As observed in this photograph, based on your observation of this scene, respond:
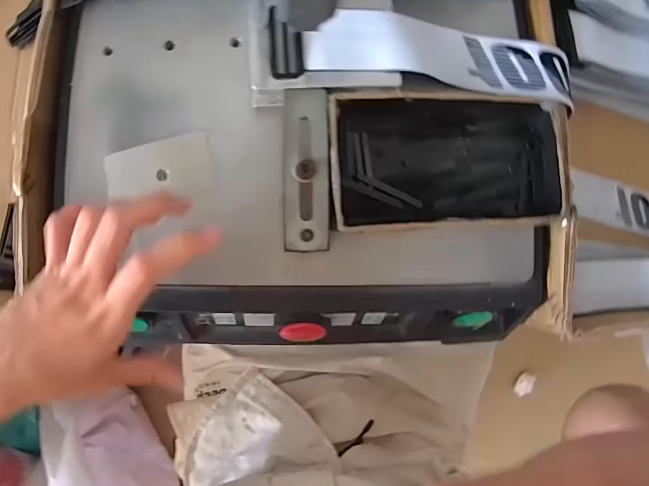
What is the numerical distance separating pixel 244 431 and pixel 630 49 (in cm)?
55.6

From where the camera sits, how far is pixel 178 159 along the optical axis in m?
0.31

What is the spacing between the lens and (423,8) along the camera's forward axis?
1.214ft

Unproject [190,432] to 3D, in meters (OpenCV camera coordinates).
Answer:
(-0.139, 0.200, 0.448)

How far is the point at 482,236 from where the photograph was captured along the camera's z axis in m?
0.33

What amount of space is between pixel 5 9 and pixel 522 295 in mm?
573

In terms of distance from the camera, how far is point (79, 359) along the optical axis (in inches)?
9.07

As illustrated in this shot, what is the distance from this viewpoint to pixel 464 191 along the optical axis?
0.33 metres

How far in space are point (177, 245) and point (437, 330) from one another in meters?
0.24

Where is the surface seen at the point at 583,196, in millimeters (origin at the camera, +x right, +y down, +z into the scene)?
(269, -48, 427)

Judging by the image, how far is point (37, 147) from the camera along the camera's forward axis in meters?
0.30

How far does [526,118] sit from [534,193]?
0.202 ft

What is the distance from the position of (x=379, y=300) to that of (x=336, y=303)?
0.03m

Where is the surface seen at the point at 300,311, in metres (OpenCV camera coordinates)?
(-0.018, 0.052, 0.352)

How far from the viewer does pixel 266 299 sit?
345 mm

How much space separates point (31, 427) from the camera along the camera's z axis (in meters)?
0.86

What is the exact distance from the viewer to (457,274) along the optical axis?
1.080 ft

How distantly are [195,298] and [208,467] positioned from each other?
0.21 m
